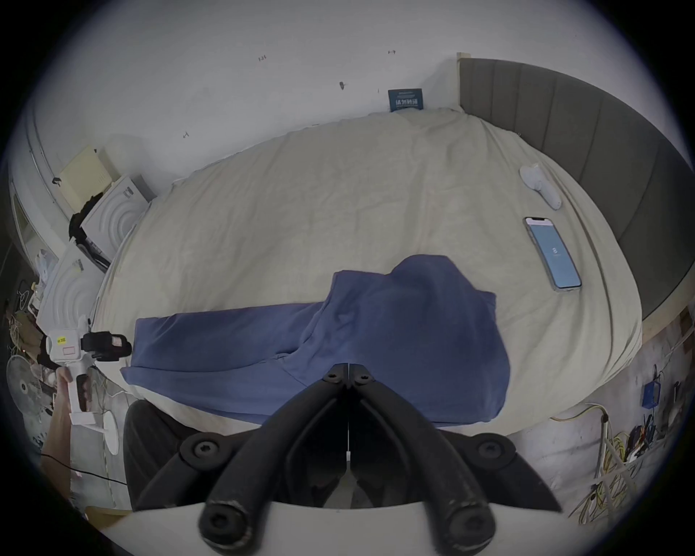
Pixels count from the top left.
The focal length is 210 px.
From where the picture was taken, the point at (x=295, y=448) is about 0.05m away.
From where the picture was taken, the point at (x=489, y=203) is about 0.29m away.
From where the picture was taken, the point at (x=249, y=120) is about 0.81m away.
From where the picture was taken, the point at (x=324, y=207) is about 0.36m away.
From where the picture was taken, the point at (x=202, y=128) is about 0.79m away.
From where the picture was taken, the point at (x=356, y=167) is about 0.43m away.
